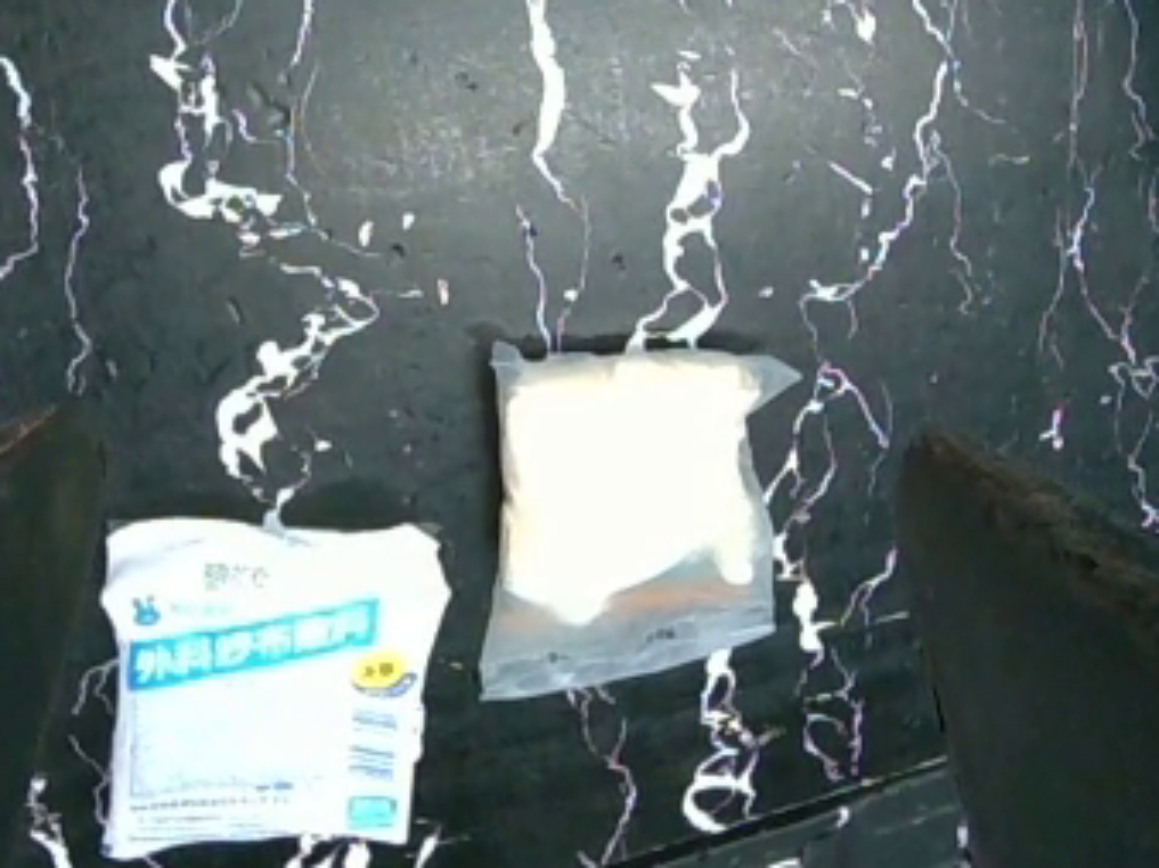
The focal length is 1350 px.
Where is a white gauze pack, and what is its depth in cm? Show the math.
Pixel: (275, 644)
Opposite edges: (122, 688), (423, 684)
Span in the image = sqrt((423 - 122)^2 + (688 - 684)^2) = 301 px
True span ≈ 8.6 cm
Depth = focal length * true span / span in the image = 1350 * 8.6 / 301 = 38.6 cm
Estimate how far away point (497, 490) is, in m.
0.404
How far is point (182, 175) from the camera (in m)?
0.346
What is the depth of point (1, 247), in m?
0.342
